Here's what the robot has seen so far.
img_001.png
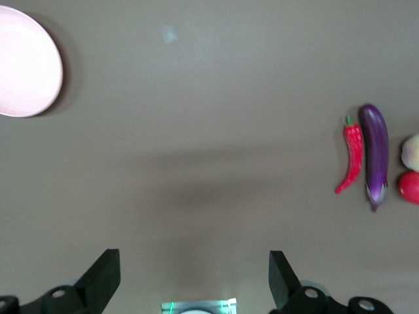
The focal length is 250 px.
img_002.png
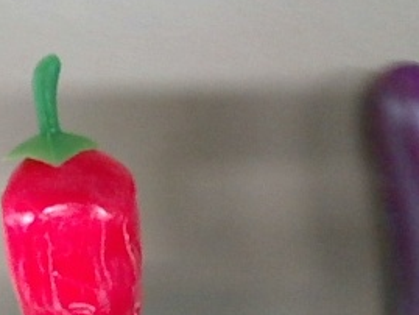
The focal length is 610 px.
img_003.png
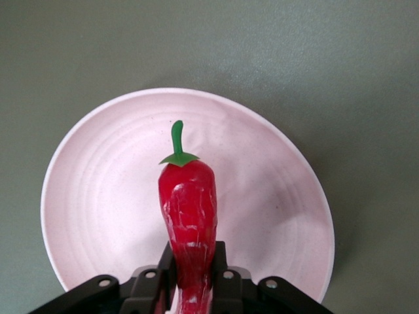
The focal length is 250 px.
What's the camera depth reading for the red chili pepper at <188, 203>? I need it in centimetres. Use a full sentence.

The estimated depth of the red chili pepper at <188, 203> from the camera is 12.2 centimeters.

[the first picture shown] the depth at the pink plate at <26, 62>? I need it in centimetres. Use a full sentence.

The depth of the pink plate at <26, 62> is 49.5 centimeters.

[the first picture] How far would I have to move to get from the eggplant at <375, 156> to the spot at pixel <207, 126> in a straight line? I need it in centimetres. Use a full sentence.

Going straight from the eggplant at <375, 156> to the spot at pixel <207, 126> covers 36.2 centimeters.

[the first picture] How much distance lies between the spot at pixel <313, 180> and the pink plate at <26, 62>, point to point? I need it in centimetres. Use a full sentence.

The Euclidean distance from the spot at pixel <313, 180> to the pink plate at <26, 62> measures 64.5 centimeters.

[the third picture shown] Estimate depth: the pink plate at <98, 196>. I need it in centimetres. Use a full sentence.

In camera coordinates, the pink plate at <98, 196> has a depth of 18.8 centimeters.

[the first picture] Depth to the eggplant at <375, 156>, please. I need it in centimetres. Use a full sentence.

Along the camera's viewing axis, the eggplant at <375, 156> is 53.3 centimeters out.

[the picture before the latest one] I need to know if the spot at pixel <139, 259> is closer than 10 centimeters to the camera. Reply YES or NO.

NO

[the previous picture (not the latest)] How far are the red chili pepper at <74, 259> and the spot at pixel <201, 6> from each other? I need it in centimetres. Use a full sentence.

A straight line from the red chili pepper at <74, 259> to the spot at pixel <201, 6> would be 13.2 centimeters long.

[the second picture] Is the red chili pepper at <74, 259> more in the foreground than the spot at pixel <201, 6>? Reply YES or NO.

YES

